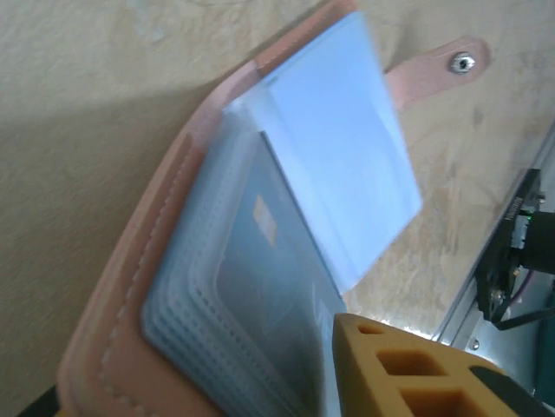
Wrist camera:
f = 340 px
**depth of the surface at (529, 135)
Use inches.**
15.0 in

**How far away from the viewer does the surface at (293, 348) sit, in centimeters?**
7.9 cm

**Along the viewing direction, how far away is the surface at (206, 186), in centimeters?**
7.2 cm

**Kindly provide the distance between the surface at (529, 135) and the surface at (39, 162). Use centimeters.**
46.6 cm

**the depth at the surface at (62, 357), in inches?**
3.1 in

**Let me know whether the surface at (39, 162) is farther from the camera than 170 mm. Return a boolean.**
false

